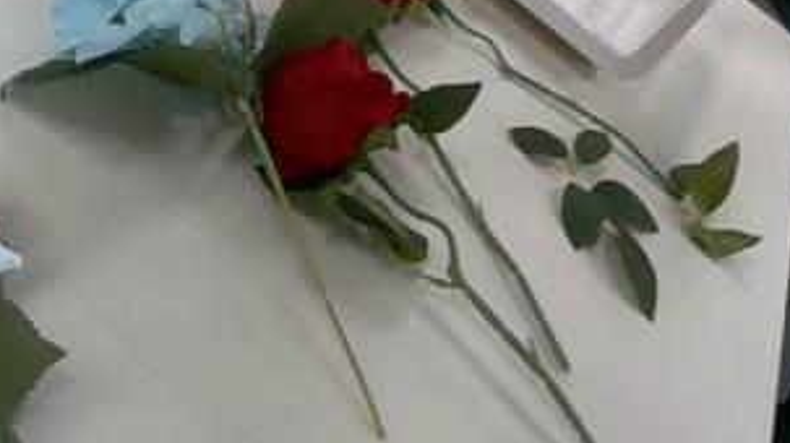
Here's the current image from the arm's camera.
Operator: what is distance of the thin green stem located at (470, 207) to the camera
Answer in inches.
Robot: The camera is 25.1 inches from the thin green stem located at (470, 207).
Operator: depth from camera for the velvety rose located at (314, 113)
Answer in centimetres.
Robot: Around 53.9 centimetres.
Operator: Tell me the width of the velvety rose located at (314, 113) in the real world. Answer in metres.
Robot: 0.070 metres
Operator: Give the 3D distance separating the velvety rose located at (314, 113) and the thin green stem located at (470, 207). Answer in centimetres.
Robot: About 14.4 centimetres, straight-line.
